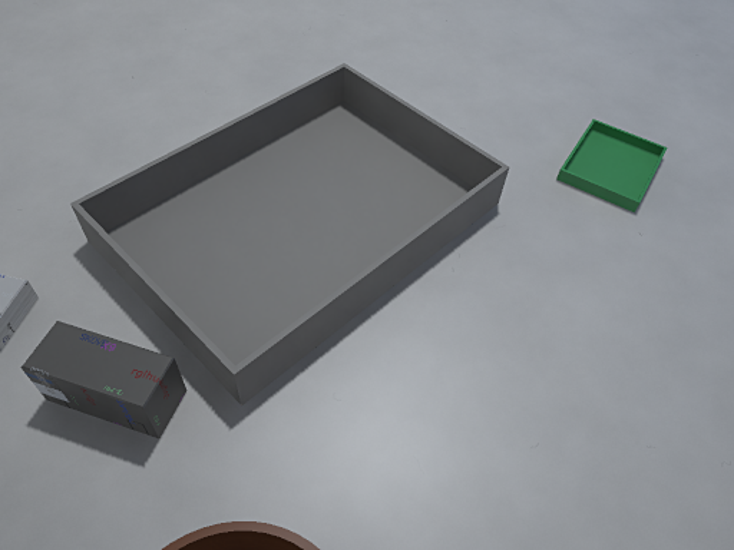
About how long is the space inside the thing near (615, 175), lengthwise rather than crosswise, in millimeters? 70 mm
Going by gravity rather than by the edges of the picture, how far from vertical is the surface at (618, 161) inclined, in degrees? 90 degrees
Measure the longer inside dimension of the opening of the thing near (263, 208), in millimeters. 226 mm
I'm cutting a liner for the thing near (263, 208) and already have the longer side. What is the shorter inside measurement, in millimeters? 156 mm
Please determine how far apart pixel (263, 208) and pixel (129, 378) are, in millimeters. 163 mm
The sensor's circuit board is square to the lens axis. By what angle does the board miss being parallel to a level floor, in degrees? 38 degrees
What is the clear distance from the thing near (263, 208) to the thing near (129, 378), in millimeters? 16 mm
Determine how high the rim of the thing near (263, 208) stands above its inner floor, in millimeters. 32 mm
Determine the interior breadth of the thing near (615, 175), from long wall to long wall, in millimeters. 57 mm
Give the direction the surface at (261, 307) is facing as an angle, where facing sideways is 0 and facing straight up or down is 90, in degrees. 90 degrees
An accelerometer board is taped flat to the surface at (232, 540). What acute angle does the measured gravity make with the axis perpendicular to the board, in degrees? 88 degrees
